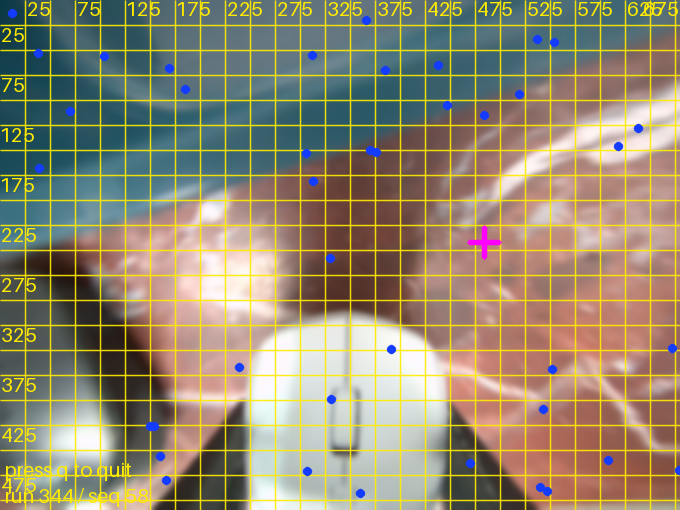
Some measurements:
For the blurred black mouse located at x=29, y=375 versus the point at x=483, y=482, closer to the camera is the point at x=483, y=482.
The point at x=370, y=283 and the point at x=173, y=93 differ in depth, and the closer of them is the point at x=173, y=93.
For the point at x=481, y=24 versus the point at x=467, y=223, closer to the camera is the point at x=481, y=24.
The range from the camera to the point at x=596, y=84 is 82 mm.
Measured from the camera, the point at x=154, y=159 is 91 mm away.
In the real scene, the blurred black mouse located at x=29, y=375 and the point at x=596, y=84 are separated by 196 mm, point to point.
